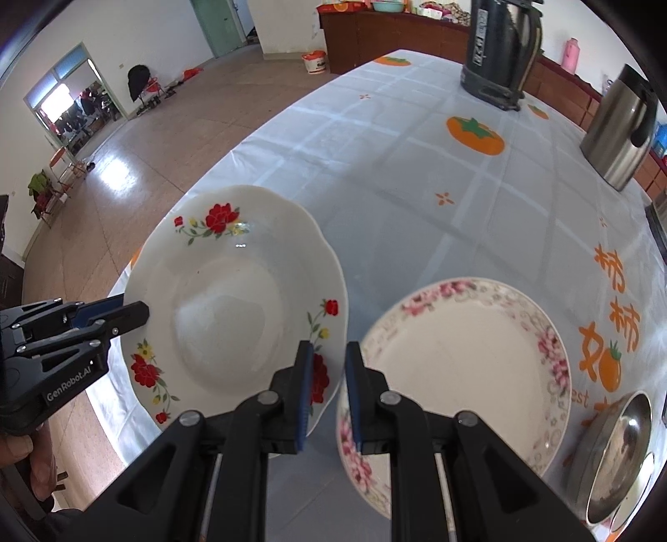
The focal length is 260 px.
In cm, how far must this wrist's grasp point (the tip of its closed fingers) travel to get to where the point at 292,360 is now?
2.3

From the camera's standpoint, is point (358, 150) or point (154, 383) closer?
point (154, 383)

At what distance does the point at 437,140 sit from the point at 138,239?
1.960 m

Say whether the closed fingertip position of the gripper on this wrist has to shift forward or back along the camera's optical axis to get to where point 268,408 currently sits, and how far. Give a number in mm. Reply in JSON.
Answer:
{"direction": "back", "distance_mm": 57}

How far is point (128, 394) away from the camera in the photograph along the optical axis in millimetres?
194

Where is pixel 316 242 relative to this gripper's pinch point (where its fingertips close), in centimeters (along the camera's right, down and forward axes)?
(-0.6, -6.0, 1.0)

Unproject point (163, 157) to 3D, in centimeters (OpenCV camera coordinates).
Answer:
(-160.2, -125.7, 189.8)

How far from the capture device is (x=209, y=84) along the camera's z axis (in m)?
2.630

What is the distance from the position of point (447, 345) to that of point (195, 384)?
18.2 cm

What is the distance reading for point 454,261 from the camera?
0.659 feet

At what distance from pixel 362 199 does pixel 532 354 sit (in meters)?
0.208

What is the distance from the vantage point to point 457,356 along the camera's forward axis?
0.162 m

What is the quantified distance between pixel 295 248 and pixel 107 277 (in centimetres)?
208.2

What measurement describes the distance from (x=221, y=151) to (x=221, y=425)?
2.110m

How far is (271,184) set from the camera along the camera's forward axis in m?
0.267

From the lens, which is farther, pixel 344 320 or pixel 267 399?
pixel 344 320

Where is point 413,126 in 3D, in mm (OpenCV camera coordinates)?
(117, -214, 281)

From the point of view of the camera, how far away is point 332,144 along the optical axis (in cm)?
28.1

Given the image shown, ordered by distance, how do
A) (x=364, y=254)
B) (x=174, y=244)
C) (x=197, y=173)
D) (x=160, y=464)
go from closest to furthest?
1. (x=160, y=464)
2. (x=174, y=244)
3. (x=364, y=254)
4. (x=197, y=173)

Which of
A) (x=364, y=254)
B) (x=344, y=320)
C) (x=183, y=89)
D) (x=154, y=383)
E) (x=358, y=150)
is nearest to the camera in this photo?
(x=344, y=320)

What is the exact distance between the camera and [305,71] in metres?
2.184

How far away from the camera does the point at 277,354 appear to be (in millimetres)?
149

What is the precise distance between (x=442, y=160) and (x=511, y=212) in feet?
0.326

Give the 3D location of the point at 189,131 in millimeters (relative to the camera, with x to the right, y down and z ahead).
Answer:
(-1400, -1579, 1995)

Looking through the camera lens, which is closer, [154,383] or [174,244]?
[154,383]

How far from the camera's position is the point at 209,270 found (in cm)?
17.2

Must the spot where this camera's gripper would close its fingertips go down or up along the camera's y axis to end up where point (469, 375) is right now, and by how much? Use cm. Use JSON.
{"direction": "down", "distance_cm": 2.8}
